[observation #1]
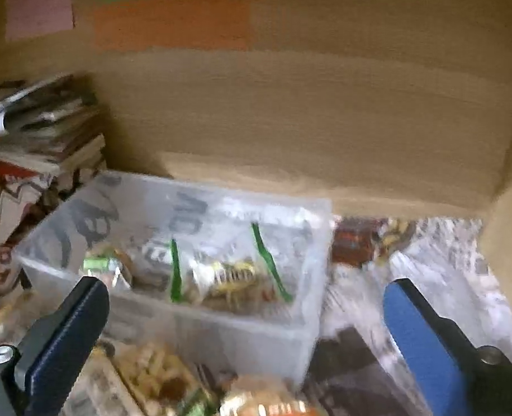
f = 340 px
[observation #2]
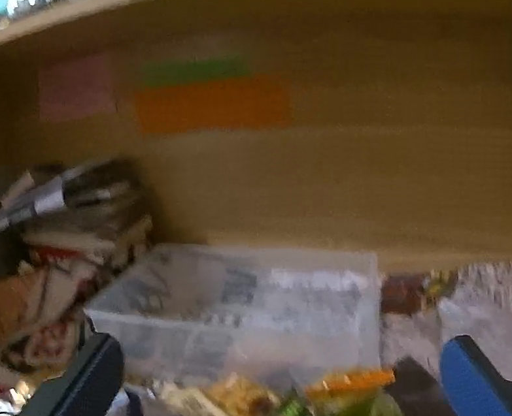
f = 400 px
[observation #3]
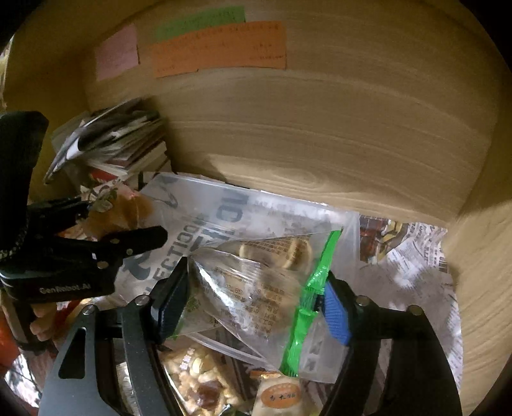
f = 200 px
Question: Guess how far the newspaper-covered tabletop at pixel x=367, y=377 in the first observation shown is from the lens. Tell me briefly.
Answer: About 24.5 cm from the camera.

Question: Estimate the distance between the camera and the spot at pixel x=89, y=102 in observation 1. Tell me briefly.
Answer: About 40.2 cm.

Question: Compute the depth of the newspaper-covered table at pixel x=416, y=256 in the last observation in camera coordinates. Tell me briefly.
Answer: It's roughly 22.2 cm from the lens.

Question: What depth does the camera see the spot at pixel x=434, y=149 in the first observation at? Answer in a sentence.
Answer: The camera is 35.3 cm from the spot at pixel x=434, y=149 in the first observation.

